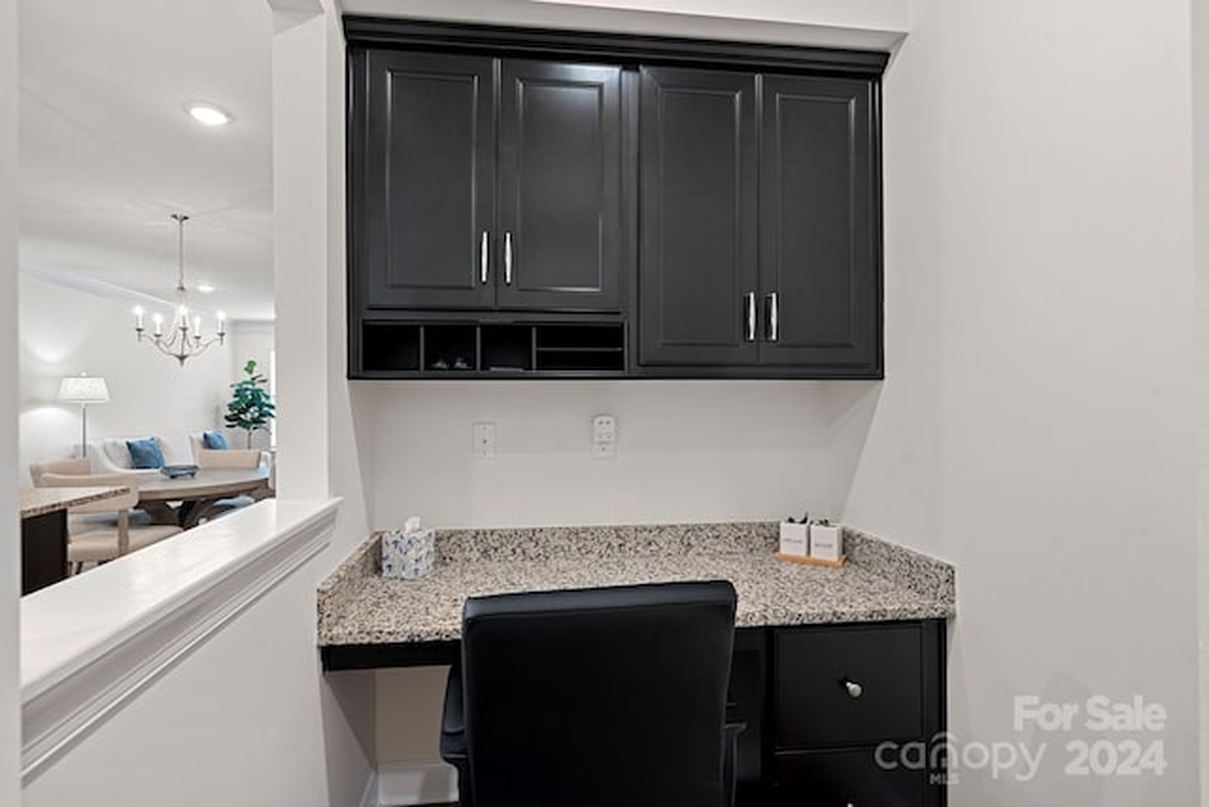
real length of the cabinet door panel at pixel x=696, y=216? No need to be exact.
3 ft.
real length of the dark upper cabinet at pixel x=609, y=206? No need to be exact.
5 ft.
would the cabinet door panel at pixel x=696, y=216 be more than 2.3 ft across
No.
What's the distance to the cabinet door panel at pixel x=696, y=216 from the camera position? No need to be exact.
7 ft.
